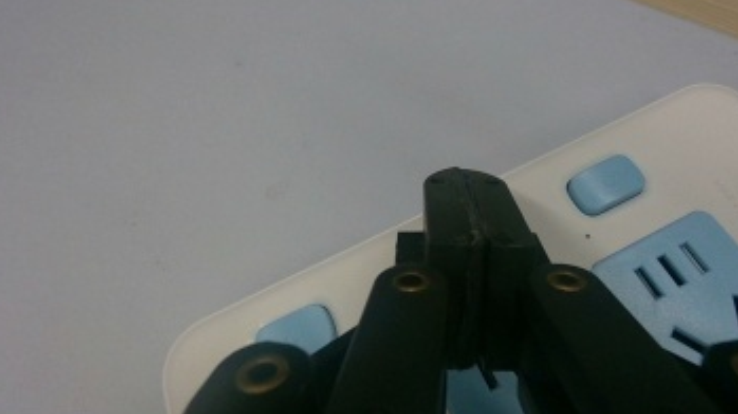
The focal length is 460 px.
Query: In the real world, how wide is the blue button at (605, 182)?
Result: 1.1 centimetres
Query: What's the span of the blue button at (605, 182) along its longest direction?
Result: 1.8 centimetres
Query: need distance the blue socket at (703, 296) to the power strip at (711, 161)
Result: 3.6 centimetres
